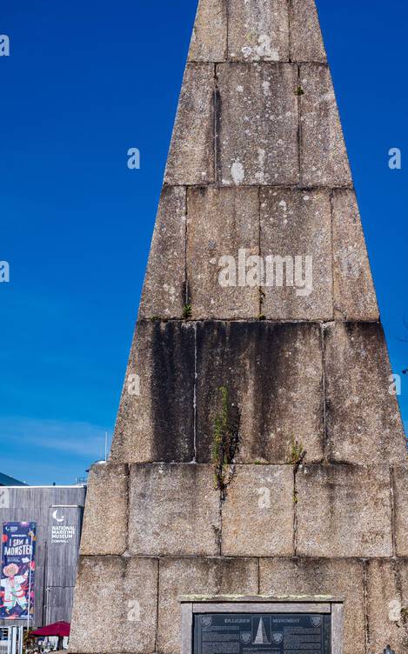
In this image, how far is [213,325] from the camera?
11.9 metres

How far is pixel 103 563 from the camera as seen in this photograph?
1145cm

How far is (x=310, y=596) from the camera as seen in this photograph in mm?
10977

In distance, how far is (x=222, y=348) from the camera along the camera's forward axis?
1184cm

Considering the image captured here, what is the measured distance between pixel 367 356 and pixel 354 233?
145cm

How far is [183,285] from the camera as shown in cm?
1210

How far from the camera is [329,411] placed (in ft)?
38.3

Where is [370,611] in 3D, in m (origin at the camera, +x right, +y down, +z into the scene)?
(1.74, 2.99, 11.08)

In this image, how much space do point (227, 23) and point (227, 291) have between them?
339cm

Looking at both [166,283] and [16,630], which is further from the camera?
[16,630]

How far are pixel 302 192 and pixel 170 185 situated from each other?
1536 millimetres

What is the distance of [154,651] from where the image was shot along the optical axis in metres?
11.1

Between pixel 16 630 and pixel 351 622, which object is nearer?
pixel 351 622

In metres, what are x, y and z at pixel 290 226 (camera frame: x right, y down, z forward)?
(1.00, -1.16, 12.18)

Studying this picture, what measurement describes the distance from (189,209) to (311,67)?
2.33 meters

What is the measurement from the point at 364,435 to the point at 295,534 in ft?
4.35

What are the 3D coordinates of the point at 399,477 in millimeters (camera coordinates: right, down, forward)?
(2132, 1635, 11489)

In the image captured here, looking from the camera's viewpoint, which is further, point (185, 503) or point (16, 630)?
point (16, 630)

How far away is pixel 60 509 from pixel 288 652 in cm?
3743

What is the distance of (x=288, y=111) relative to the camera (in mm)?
12532

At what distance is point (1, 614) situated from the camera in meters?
45.6
